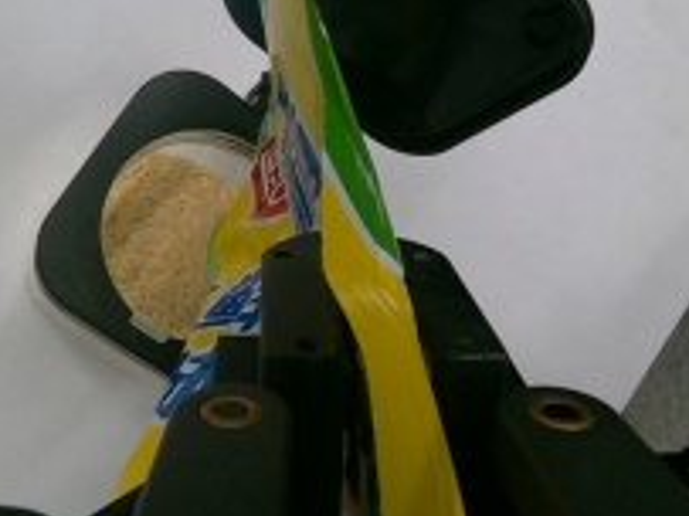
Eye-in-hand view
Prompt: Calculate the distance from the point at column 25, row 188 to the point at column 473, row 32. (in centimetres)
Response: 16.6

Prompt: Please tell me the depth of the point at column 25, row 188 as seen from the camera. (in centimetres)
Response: 25.0

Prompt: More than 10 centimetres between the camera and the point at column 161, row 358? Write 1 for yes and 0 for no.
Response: 1

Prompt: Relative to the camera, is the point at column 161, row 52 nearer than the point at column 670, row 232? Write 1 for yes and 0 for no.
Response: 1

